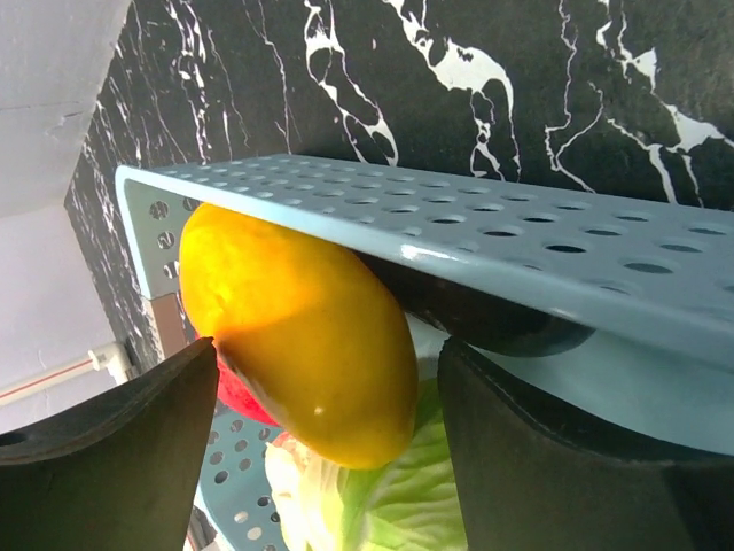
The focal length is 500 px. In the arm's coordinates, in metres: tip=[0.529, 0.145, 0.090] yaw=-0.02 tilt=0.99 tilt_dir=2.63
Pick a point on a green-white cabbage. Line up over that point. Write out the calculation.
Green-white cabbage: at (381, 510)
Spot straight below the gripper: (327, 344)
Gap right in the image ≈ 0.030 m
Gap up in the image ≈ -0.041 m
Image right, in the arm's axes = (cos(yaw), sin(yaw)) = (cos(-0.02), sin(-0.02)) = (1.000, -0.020)
Image up, in the arm's axes = (-sin(yaw), cos(yaw)) = (0.020, 1.000)
Move = gap right × image right + gap up × image up = 0.030 × (1.000, -0.020) + (-0.041) × (0.020, 1.000) = (0.029, -0.042) m
Goal = tip + move = (0.529, 0.145) + (0.029, -0.042) = (0.558, 0.103) m
Length of the move = √(0.029² + (-0.042)²) = 0.051 m
Lined up to begin with (within 0.02 m)? 0.051 ≥ 0.02, so no
